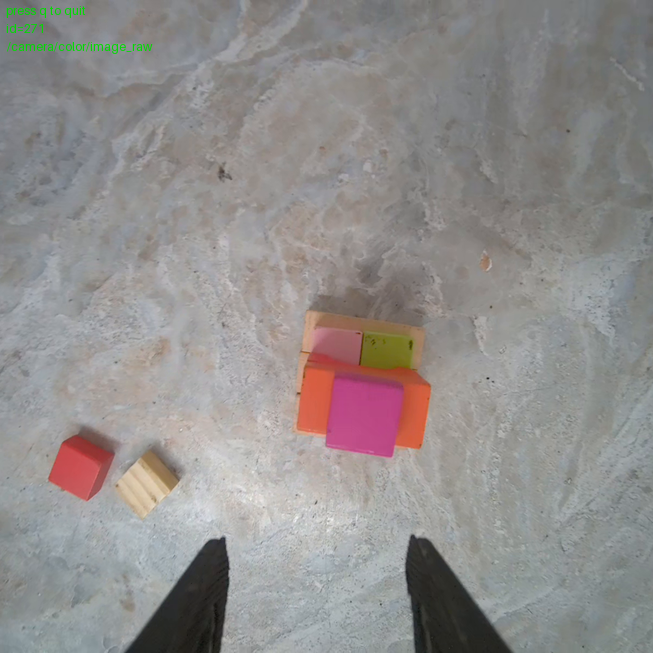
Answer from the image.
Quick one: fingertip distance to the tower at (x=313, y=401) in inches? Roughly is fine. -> 3
